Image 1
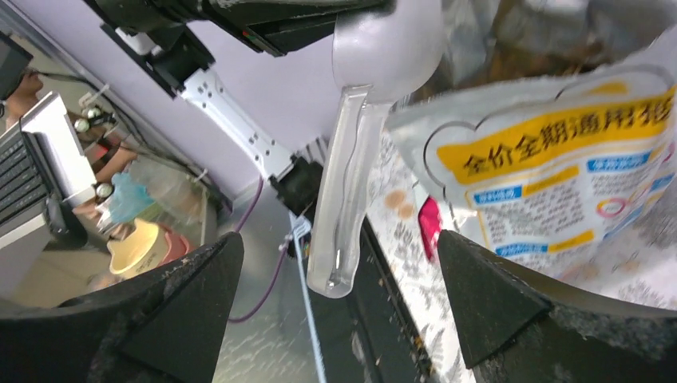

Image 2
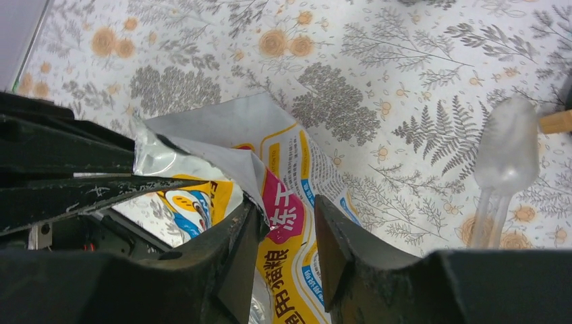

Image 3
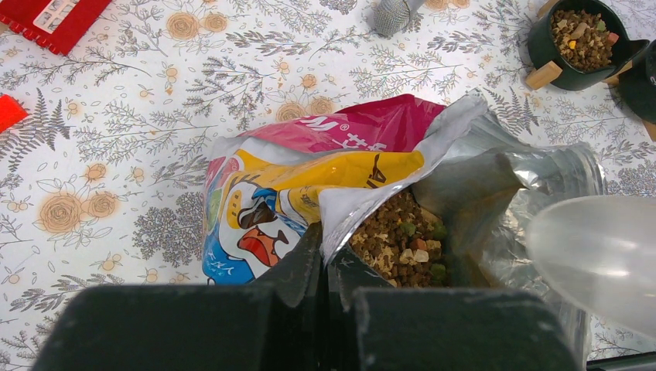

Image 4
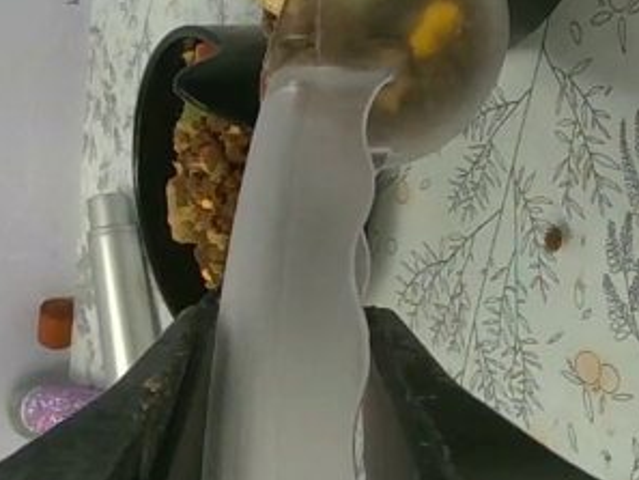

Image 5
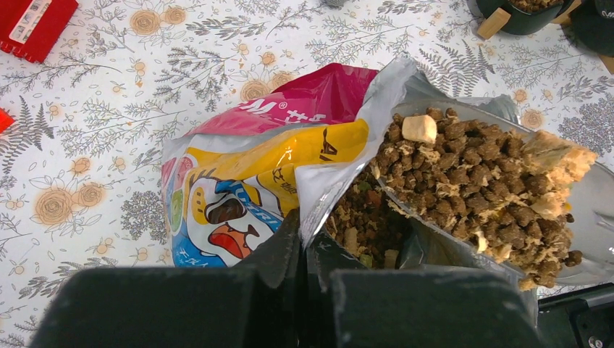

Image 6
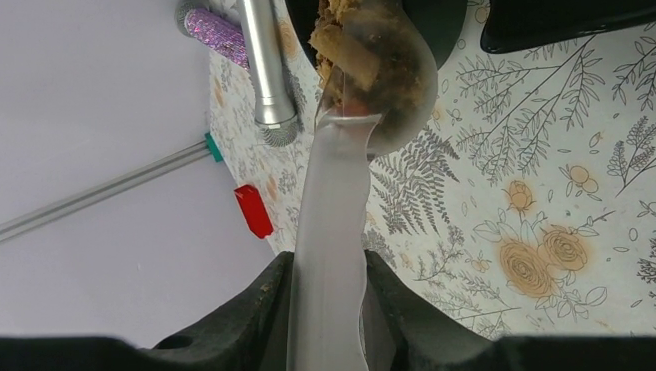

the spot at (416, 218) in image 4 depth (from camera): 33.5 cm.
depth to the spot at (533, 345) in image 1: 7.5 cm.
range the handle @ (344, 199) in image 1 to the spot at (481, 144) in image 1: 10.8 cm.
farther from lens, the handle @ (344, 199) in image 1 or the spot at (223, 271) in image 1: The handle @ (344, 199) in image 1.
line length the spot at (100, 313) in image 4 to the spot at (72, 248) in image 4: 16.2 cm.
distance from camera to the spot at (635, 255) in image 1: 35.2 cm.
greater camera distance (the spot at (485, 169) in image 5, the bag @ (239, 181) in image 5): The bag @ (239, 181) in image 5.
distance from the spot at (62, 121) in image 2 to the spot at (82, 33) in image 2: 43.0 cm.
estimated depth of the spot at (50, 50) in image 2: 48.2 cm.
